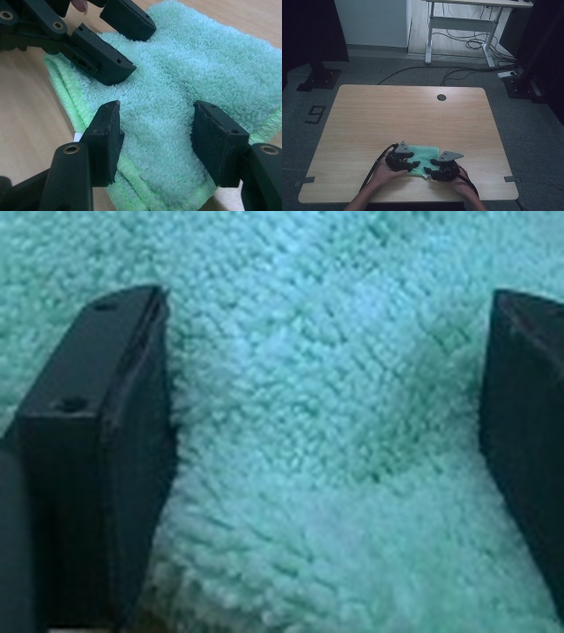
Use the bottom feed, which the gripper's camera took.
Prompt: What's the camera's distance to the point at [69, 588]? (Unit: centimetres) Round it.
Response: 7cm

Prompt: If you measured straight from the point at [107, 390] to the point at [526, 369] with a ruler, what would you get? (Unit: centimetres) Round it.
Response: 5cm

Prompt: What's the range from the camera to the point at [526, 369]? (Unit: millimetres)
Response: 86mm

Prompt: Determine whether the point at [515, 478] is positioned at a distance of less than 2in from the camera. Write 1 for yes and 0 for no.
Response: 0

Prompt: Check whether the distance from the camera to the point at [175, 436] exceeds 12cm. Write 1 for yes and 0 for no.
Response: 0

